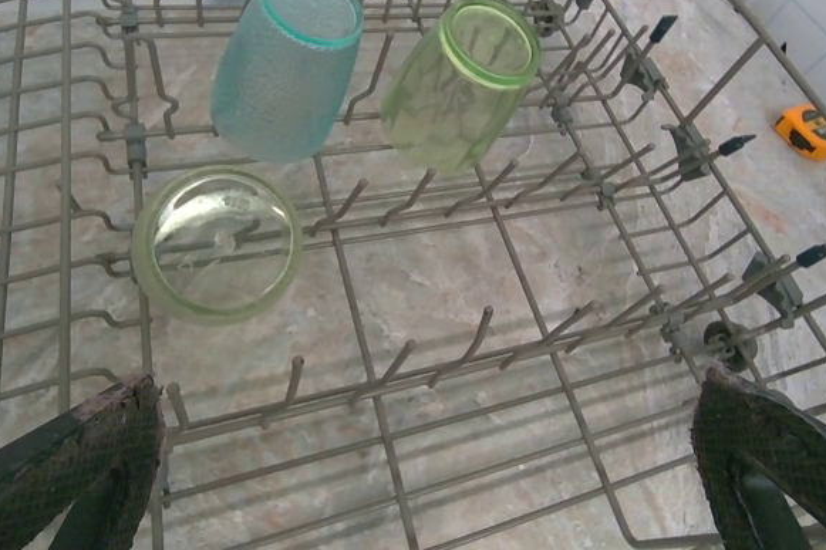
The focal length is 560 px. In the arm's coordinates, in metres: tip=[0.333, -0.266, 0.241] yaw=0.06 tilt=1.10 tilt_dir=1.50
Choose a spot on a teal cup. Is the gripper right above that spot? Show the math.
Teal cup: pixel (285, 60)
Going straight down, the gripper lands at: (317, 530)
Gap right in the image ≈ -0.047 m
Gap up in the image ≈ 0.195 m
Image right, in the arm's axes = (cos(yaw), sin(yaw)) = (cos(0.06), sin(0.06)) = (0.998, 0.060)
Image up, in the arm's axes = (-sin(yaw), cos(yaw)) = (-0.060, 0.998)
Move = gap right * image right + gap up * image up = -0.047 * (0.998, 0.060) + 0.195 * (-0.060, 0.998) = (-0.059, 0.192) m
New position = tip + move = (0.333, -0.266) + (-0.059, 0.192) = (0.274, -0.074) m
Distance to move = sqrt((-0.059)^2 + 0.192^2) = 0.201 m
Lined up (within 0.02 m)? 0.201 >= 0.02, so no
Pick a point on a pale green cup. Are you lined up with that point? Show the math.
Pale green cup: pixel (462, 81)
Going straight down, the gripper lands at: (317, 530)
Gap right in the image ≈ 0.048 m
Gap up in the image ≈ 0.209 m
Image right, in the arm's axes = (cos(yaw), sin(yaw)) = (cos(0.06), sin(0.06)) = (0.998, 0.060)
Image up, in the arm's axes = (-sin(yaw), cos(yaw)) = (-0.060, 0.998)
Move = gap right * image right + gap up * image up = 0.048 * (0.998, 0.060) + 0.209 * (-0.060, 0.998) = (0.035, 0.211) m
New position = tip + move = (0.333, -0.266) + (0.035, 0.211) = (0.368, -0.055) m
Distance to move = sqrt(0.035^2 + 0.211^2) = 0.214 m
Lined up (within 0.02 m)? 0.214 >= 0.02, so no
